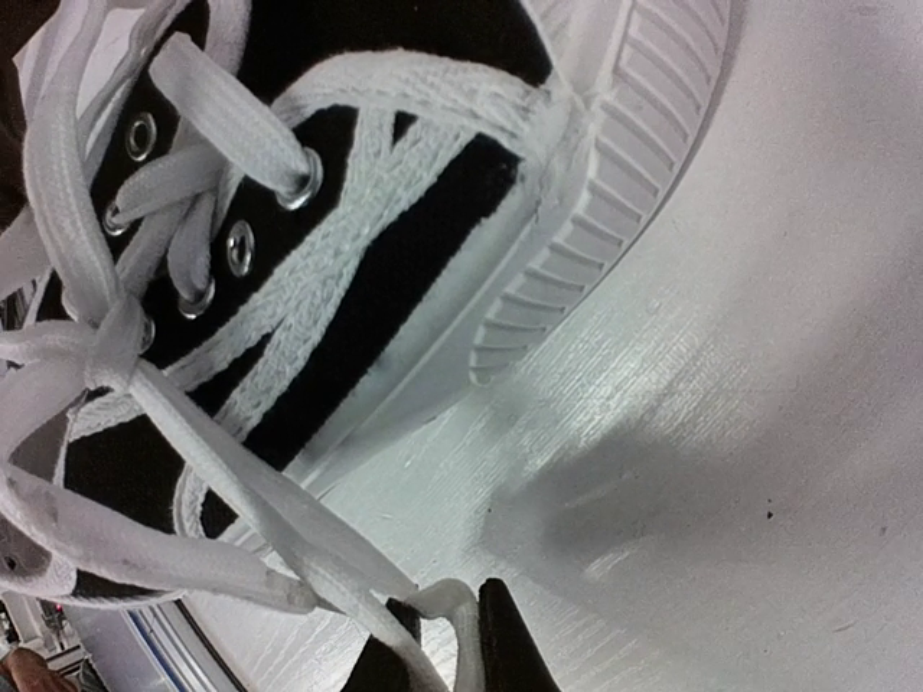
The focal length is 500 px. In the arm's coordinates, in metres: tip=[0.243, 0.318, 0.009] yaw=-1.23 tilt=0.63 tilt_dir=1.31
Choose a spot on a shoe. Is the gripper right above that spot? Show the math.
Shoe: at (319, 212)
Spot straight below the gripper: (491, 567)
Error right in the image: about -0.003 m
Error up in the image: about 0.072 m
Image right, in the arm's axes = (cos(yaw), sin(yaw)) = (cos(-1.23), sin(-1.23)) = (0.334, -0.942)
Image up, in the arm's axes = (-sin(yaw), cos(yaw)) = (0.942, 0.334)
Move = error right * image right + error up * image up = -0.003 * (0.334, -0.942) + 0.072 * (0.942, 0.334) = (0.067, 0.027) m
New position = tip + move = (0.243, 0.318) + (0.067, 0.027) = (0.310, 0.345) m
Length of the move = sqrt(0.067^2 + 0.027^2) = 0.072 m
Lined up (within 0.02 m)? 0.072 >= 0.02, so no
